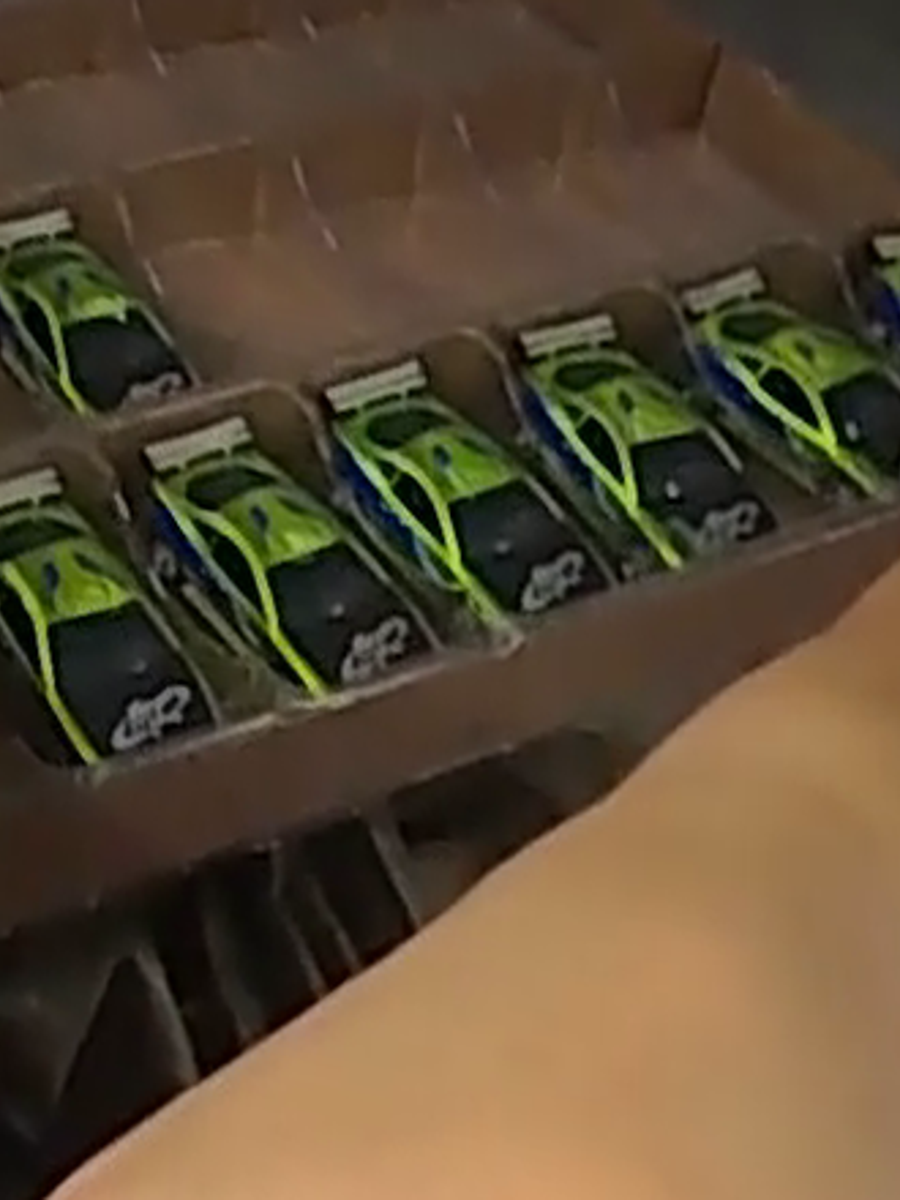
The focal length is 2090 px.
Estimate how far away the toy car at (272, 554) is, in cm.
70.1
